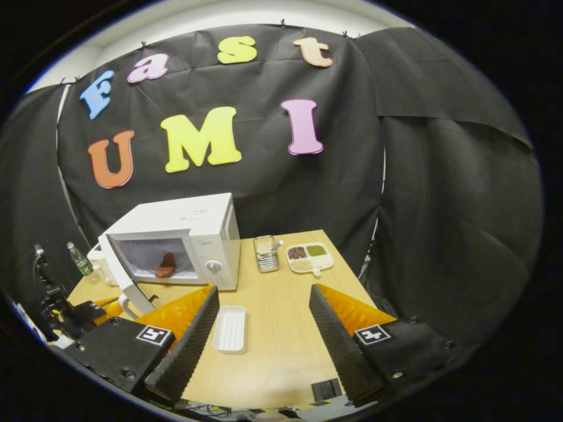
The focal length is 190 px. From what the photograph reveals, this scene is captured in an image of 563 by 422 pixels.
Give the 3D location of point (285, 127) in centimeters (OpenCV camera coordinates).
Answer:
(2.9, -42.4, 76.9)

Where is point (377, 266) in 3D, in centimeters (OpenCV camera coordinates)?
(67.7, 42.8, 113.3)

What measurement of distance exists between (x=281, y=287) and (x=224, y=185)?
1.863ft

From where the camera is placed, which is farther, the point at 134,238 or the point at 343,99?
the point at 343,99

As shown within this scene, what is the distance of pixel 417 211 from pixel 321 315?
2.965 feet

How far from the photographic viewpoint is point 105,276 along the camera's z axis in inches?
17.14

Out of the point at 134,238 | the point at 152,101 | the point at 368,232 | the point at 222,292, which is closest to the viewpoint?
the point at 134,238

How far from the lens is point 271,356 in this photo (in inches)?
11.85

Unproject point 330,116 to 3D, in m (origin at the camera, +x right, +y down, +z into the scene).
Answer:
(0.247, -0.506, 0.775)

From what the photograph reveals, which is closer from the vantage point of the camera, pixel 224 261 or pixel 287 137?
pixel 224 261

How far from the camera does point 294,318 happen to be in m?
0.41

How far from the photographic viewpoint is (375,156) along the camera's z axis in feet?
2.84

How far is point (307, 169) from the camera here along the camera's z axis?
0.86 m

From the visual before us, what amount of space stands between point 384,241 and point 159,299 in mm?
1186

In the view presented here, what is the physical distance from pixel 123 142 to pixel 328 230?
1.20 m

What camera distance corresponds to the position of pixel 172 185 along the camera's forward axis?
0.79 m

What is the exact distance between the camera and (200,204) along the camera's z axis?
1.975 ft

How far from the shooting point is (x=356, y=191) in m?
0.92

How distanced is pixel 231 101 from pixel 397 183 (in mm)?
924

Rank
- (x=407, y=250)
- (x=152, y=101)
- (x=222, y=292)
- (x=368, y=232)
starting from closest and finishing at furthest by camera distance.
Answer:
(x=222, y=292), (x=152, y=101), (x=407, y=250), (x=368, y=232)

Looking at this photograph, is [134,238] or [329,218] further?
[329,218]

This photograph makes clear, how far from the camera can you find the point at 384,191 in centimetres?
95.0

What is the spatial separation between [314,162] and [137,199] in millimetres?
896
